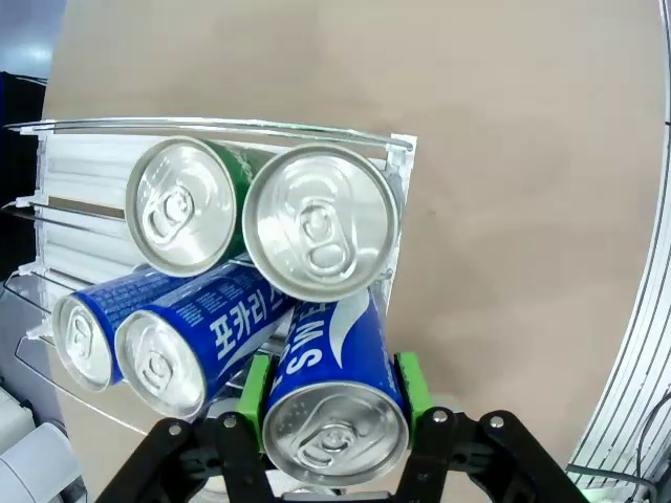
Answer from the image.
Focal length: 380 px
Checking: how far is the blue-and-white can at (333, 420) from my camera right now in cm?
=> 11.2 centimeters
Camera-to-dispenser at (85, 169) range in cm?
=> 29.5 centimeters
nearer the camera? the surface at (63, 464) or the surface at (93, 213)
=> the surface at (93, 213)
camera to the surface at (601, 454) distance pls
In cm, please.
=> 39.0 centimeters
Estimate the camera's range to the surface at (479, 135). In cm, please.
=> 23.7 centimeters
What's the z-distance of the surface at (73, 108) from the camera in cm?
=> 28.9 centimeters
